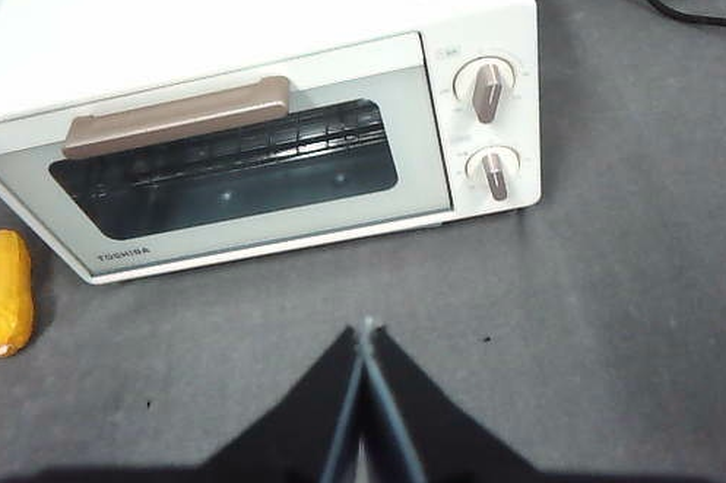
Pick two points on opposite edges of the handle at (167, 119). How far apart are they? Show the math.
Actual span ≈ 13.4 cm
Endpoints: (64, 141), (289, 94)
Span in pixels = sqrt((289 - 64)^2 + (141 - 94)^2) = 230 px
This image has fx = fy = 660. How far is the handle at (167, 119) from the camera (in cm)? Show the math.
Distance = focal length * actual span / span in pixels = 660 * 13.4 / 230 = 38.5 cm
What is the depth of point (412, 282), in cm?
49.7
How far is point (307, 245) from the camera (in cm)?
50.4
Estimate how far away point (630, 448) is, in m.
0.393
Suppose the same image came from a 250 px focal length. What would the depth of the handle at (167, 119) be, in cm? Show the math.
Distance = focal length * actual span / span in pixels = 250 * 13.4 / 230 = 14.6 cm
